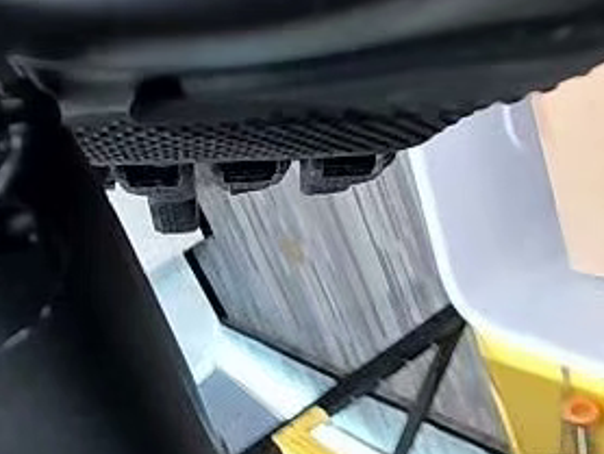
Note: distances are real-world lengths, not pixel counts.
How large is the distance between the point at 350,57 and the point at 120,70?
0.019 m

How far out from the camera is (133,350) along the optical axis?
6.4 cm

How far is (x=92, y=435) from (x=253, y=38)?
38mm

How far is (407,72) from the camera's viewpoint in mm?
62

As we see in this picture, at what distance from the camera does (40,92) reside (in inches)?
2.34

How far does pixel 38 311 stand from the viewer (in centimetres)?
5.5

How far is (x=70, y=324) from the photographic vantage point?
0.058 metres

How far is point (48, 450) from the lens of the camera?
0.057 meters

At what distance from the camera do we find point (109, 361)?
6.1 centimetres

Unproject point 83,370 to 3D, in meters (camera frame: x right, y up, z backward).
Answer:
(-0.021, -0.014, -0.059)

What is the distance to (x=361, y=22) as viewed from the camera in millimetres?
54

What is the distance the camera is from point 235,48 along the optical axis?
54 mm

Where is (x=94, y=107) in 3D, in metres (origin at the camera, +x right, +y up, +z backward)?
(-0.021, 0.012, -0.066)

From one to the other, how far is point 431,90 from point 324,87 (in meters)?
0.010

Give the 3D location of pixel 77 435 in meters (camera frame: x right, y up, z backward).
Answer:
(-0.021, -0.020, -0.058)
